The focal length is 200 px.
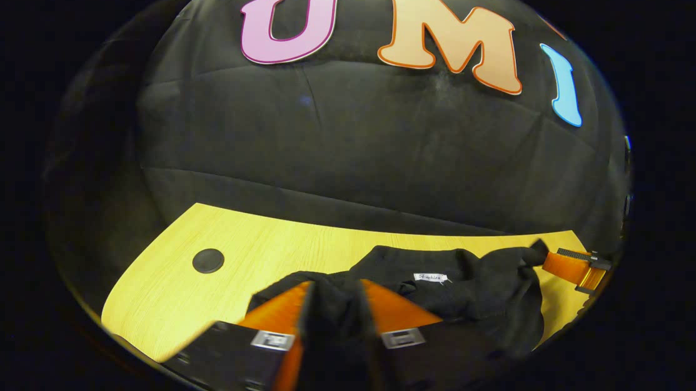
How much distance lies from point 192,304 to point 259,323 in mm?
162

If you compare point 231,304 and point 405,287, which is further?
point 405,287

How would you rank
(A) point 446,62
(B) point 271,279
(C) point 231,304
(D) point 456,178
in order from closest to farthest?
(C) point 231,304 → (B) point 271,279 → (A) point 446,62 → (D) point 456,178

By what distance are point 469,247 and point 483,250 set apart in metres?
0.035

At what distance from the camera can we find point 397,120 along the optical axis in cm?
33.6

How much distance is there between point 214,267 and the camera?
0.196 meters

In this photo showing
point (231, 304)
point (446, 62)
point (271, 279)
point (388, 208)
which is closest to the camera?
point (231, 304)

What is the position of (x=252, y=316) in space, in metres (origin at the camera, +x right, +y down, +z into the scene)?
(-0.048, 0.072, 0.076)

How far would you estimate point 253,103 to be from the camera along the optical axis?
0.348 m

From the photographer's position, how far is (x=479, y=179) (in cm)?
36.6

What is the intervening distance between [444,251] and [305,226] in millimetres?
231

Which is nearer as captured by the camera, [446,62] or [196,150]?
[446,62]

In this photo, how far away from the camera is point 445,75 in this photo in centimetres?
27.2

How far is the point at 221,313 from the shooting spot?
5.57 inches

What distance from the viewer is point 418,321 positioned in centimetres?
7.1

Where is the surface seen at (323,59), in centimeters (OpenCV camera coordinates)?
(-4.2, -29.3, 29.1)

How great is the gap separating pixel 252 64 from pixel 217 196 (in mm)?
410

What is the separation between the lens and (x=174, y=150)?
0.397m

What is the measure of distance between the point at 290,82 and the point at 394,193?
341 mm

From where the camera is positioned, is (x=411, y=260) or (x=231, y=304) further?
(x=411, y=260)

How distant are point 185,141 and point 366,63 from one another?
50.7 cm

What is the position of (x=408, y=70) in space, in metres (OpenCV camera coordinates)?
(0.115, -0.256, 0.282)

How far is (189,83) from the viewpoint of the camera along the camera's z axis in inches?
12.19
